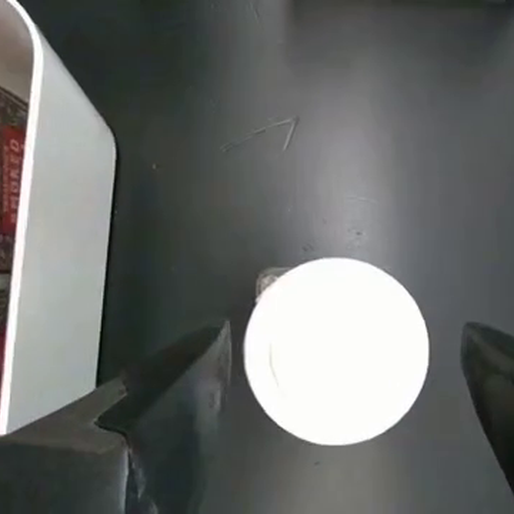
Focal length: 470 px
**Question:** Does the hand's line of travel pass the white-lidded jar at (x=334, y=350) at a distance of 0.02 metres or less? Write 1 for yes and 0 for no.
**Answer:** 1

